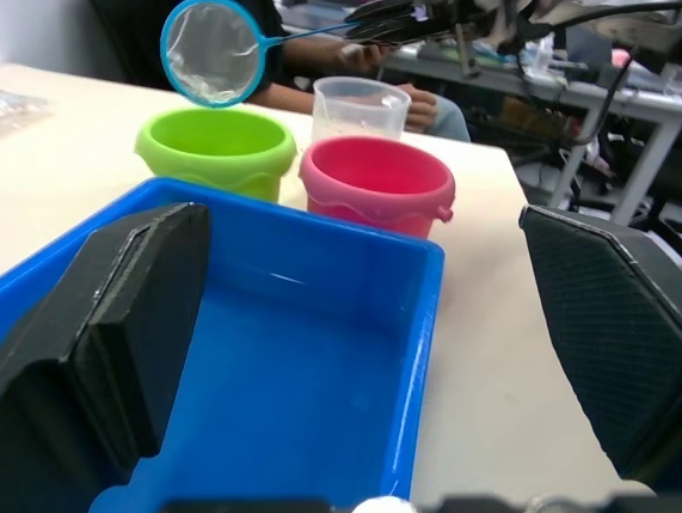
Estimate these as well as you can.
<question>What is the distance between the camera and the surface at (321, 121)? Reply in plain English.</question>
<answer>The distance from the camera to the surface at (321, 121) is 40.4 centimetres.</answer>
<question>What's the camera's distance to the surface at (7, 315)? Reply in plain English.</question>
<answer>The surface at (7, 315) lies at roughly 21.2 centimetres from the camera.</answer>
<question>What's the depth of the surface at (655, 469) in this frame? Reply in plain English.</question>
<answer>In camera coordinates, the surface at (655, 469) has a depth of 6.5 centimetres.</answer>
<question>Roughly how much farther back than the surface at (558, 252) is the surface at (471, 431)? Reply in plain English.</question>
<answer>The surface at (471, 431) is farther from the camera than the surface at (558, 252) by 18.0 centimetres.</answer>
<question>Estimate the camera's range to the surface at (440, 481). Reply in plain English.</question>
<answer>The camera is separated from the surface at (440, 481) by 23.5 centimetres.</answer>
